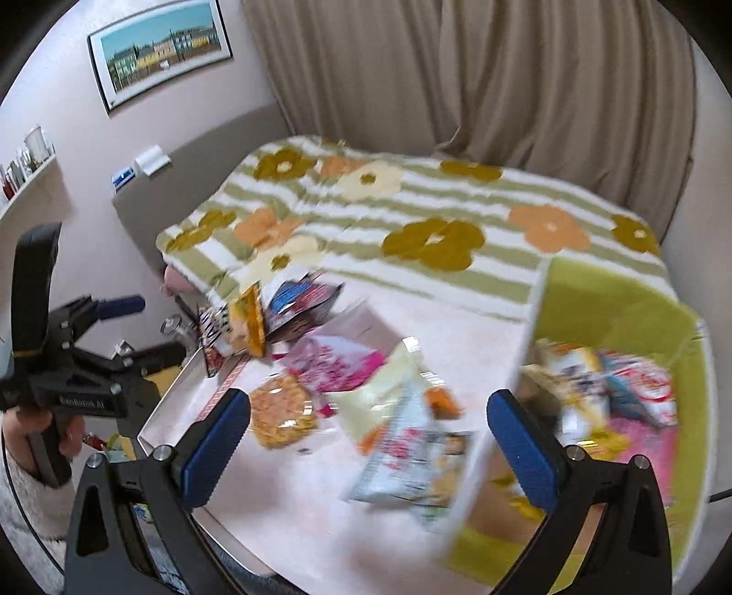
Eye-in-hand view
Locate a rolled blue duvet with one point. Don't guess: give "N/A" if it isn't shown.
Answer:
N/A
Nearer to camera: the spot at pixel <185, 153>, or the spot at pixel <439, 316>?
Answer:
spot at pixel <439, 316>
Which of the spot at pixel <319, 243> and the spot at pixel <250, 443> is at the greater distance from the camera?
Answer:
spot at pixel <319, 243>
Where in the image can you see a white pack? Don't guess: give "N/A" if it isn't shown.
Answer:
<412, 453>
